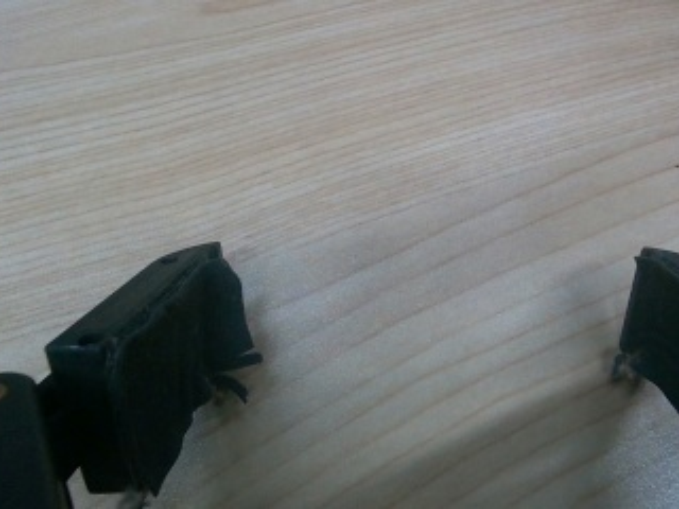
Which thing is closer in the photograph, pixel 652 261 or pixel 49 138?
pixel 652 261

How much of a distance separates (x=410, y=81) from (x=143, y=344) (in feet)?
0.349

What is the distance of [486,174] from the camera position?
0.397 ft

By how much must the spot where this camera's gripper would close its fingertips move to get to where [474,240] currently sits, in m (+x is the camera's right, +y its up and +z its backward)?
(0.013, 0.011, -0.001)

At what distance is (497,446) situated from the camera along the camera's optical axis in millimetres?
93

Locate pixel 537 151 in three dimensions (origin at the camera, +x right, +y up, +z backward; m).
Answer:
(0.055, 0.029, -0.123)

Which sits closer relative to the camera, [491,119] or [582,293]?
[582,293]

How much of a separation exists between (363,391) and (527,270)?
0.049 metres

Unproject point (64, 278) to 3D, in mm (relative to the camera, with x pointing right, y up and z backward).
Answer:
(-65, -6, -117)

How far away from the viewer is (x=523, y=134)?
0.126 metres

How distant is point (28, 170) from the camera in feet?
0.429

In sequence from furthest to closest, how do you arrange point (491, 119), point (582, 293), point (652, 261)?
point (491, 119) > point (582, 293) > point (652, 261)

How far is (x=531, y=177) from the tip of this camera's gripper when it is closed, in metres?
0.043

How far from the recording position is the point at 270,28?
14.9 centimetres

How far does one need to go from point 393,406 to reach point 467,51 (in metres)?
0.108

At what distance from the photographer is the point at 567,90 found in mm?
131

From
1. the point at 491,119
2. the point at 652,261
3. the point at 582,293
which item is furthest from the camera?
the point at 491,119

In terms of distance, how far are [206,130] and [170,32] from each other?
42 mm

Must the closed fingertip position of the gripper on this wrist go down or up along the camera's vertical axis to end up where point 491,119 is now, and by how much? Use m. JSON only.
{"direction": "up", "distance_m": 0.046}

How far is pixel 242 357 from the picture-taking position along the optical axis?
0.333 ft

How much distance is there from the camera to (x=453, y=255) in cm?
11.2

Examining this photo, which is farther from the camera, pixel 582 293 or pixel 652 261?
pixel 582 293

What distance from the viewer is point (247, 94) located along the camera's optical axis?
0.451ft

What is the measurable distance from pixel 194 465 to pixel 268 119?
90 millimetres

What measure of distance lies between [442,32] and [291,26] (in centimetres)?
4.8

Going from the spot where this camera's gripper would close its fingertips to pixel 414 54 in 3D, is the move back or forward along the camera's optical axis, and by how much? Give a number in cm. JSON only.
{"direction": "forward", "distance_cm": 2.9}

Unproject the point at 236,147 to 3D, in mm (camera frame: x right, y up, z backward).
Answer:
(-28, 29, -130)
